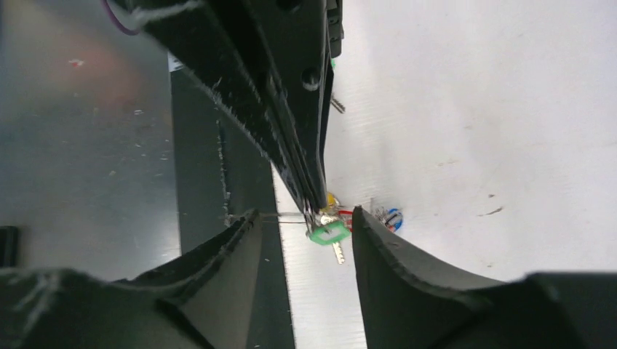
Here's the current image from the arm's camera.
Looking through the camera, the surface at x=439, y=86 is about 35.9 centimetres away.
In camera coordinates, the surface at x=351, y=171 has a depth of 36.1 centimetres.
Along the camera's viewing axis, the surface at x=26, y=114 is 46.7 centimetres out.
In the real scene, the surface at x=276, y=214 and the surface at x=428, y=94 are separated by 22.4 centimetres, point to point.
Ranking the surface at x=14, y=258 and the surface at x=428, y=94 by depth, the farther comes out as the surface at x=14, y=258.
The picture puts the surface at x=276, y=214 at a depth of 37.1 centimetres.
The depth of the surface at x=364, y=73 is 37.8 centimetres.
